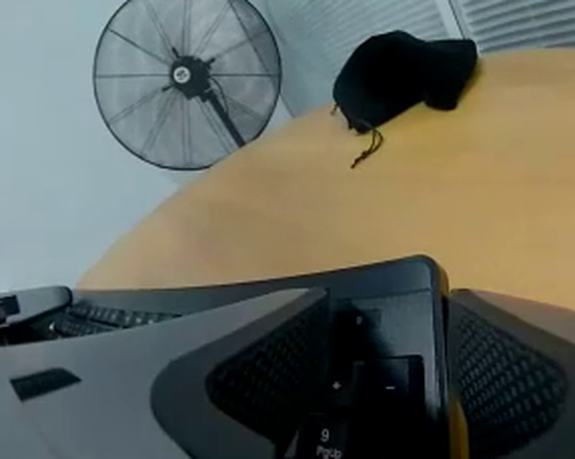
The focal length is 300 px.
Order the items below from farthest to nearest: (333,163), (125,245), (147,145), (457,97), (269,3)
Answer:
(147,145), (269,3), (125,245), (333,163), (457,97)

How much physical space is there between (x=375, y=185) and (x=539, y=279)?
0.18m

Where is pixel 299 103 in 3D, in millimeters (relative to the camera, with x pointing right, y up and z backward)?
(32, 557, -1308)

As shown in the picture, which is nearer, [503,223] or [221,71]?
[503,223]

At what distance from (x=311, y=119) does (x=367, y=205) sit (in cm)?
41.4

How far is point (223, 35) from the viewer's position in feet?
3.33

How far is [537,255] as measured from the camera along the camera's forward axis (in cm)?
13.2

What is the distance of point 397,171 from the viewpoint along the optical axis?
0.28 meters

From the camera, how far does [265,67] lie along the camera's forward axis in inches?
41.74

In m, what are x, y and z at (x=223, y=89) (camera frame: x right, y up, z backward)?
(-0.270, 0.515, -1.123)

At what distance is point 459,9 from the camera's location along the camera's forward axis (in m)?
0.42

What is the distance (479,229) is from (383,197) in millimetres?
104

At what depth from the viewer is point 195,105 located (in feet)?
3.77

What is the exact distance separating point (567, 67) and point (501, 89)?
88mm

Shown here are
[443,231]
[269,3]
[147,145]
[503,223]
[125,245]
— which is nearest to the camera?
[503,223]

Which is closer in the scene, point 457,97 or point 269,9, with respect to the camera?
point 457,97

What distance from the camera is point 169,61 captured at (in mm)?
1063

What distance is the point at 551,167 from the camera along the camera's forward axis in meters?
0.16

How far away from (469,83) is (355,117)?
0.17 m

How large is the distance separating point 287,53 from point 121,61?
639 mm

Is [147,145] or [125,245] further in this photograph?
[147,145]

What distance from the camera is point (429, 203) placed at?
22.1 centimetres

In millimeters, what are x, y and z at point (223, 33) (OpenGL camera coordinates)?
(-283, 692, -1009)
